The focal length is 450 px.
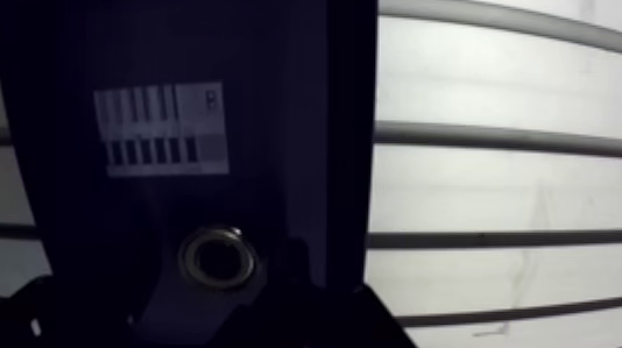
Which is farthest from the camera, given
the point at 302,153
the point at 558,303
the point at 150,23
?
the point at 558,303

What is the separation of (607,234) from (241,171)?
0.633 feet

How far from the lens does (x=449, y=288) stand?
0.678ft

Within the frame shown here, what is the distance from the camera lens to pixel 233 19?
0.474ft

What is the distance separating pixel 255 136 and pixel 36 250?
129 mm

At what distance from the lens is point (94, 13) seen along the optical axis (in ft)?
0.46

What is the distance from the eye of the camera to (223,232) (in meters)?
0.17

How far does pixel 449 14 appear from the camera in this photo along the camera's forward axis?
0.16 metres

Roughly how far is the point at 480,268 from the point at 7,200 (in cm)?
23.1

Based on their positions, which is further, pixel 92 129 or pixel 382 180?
pixel 382 180

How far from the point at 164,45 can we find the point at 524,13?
0.454 ft

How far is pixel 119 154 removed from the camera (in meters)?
0.16

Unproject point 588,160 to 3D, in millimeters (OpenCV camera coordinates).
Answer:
(131, -8, 181)

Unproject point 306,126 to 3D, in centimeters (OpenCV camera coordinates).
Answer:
(-0.1, -1.7, 16.2)

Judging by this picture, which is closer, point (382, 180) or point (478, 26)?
point (478, 26)

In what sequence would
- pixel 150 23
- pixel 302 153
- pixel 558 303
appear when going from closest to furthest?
pixel 150 23, pixel 302 153, pixel 558 303

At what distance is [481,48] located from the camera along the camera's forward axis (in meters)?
0.16

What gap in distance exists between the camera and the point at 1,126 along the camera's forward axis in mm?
160

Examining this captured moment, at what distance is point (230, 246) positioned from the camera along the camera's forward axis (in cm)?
17.3

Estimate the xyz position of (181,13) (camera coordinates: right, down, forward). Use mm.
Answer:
(-44, -56, 142)

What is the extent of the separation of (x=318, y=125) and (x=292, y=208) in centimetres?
3.6

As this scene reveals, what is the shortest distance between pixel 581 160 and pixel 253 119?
0.489ft
